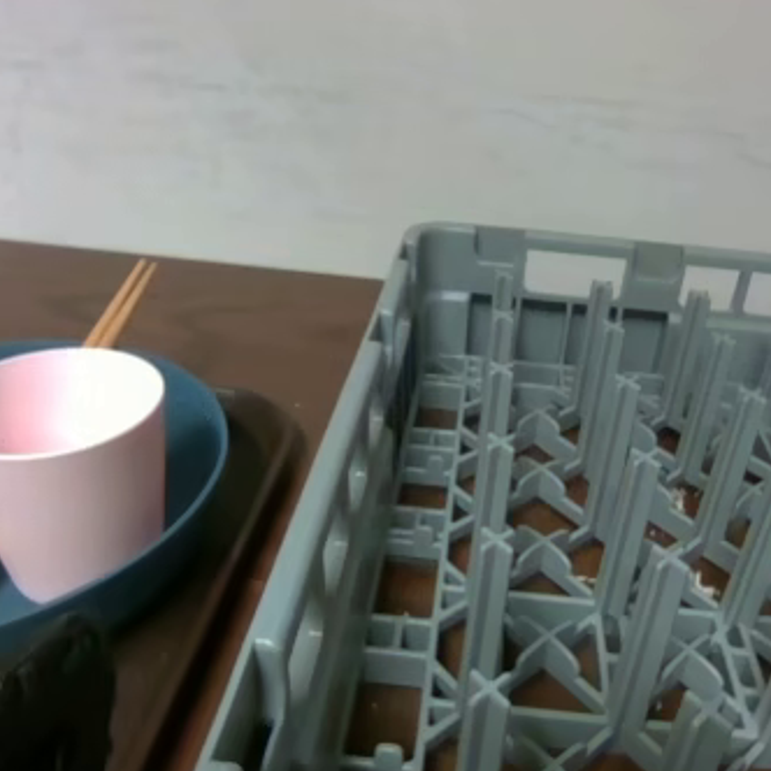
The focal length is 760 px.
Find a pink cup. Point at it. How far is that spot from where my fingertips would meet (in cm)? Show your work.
Where the fingertips would meet: at (467, 674), depth ≈ 9.5 cm
Pink cup: at (49, 428), depth ≈ 30.6 cm
Ahead = object depth - fingertip depth = 30.6 - 9.5 = 21.1 cm
Right of the fingertips ≈ -17.1 cm
Down from the fingertips ≈ -2.2 cm
Distance = √(ahead² + right² + down²) = √(21.1² + (-17.1)² + (-2.2)²) = 27.2 cm
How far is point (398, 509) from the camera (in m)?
0.349
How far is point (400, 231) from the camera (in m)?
0.602
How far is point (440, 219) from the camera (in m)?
0.594
